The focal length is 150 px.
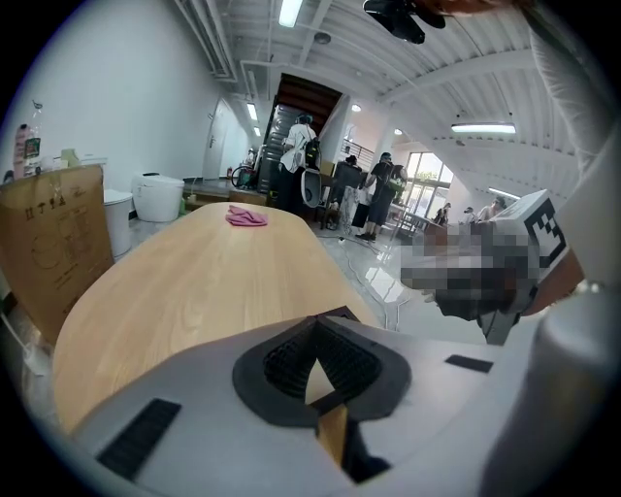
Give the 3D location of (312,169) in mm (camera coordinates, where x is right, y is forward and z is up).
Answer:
(-10, 1620, 900)

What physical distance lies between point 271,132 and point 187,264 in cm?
276.2

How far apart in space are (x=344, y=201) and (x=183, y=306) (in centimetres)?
270.4

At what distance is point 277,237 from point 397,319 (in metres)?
0.962

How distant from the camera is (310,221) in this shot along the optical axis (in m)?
2.637

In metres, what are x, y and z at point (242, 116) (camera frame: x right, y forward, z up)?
(-2.344, 3.579, 4.201)

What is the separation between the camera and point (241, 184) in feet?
8.939

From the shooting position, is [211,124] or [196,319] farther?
[211,124]

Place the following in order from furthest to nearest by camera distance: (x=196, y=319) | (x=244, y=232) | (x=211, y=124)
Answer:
1. (x=211, y=124)
2. (x=244, y=232)
3. (x=196, y=319)

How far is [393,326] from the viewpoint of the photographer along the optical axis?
2.614 feet

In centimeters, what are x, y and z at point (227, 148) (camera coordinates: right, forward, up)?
(-260.9, 356.9, 294.5)

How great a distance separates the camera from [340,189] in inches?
111.88

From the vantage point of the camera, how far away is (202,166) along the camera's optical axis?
249.0cm

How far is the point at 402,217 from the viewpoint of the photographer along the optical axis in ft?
11.571

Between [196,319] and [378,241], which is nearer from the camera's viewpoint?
[196,319]

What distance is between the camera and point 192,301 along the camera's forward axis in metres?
0.163

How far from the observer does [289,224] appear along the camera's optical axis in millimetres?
613

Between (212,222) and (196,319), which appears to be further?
(212,222)

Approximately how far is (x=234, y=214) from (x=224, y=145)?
449.5cm

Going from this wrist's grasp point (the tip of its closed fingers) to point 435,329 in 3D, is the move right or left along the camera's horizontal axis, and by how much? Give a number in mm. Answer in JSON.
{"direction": "right", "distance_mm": 892}

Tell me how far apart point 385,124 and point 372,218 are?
6.671 ft

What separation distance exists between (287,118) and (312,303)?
2.983 m

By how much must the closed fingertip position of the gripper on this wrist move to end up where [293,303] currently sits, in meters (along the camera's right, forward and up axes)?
(-0.040, 0.113, -0.040)

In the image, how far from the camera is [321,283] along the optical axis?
0.292m

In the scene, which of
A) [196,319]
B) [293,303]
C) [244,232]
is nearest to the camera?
[196,319]

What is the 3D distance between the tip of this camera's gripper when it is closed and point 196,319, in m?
0.164

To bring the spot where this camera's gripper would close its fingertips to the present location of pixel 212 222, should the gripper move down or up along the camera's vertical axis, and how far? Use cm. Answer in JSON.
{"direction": "up", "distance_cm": 12.7}
